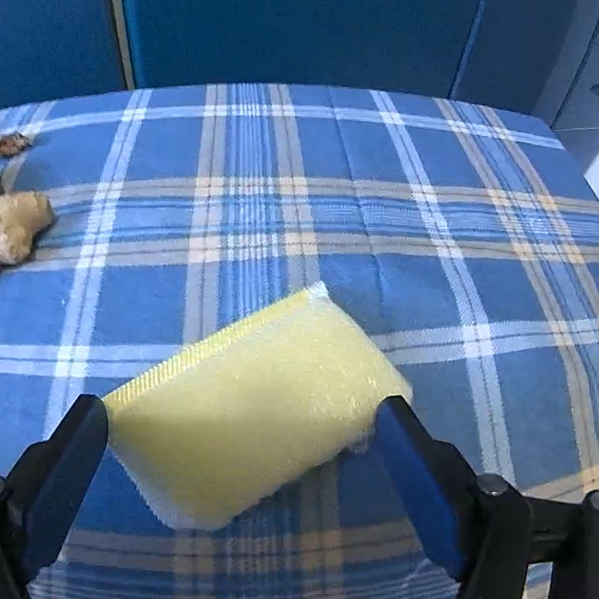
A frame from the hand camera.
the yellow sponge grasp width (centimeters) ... 5.2
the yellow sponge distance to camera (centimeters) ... 11.9
